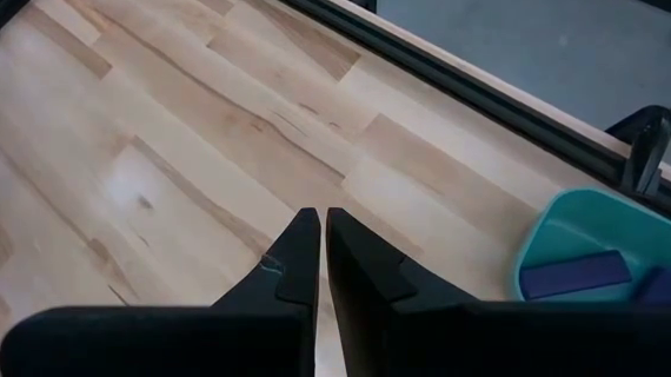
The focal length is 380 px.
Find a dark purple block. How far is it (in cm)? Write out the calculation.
Pixel: (598, 270)
Edges: (521, 284), (625, 265)
Size in pixels = √((625 − 521)² + (284 − 265)²) = 106 px
Physical size ≈ 7.8 cm
Depth = focal length × physical size / size in pixels = 380 × 7.8 / 106 = 28.0 cm
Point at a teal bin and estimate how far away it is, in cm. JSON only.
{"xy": [593, 222], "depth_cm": 29.9}
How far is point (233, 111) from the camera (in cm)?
42.1
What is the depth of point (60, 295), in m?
0.392
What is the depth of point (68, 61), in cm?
49.2
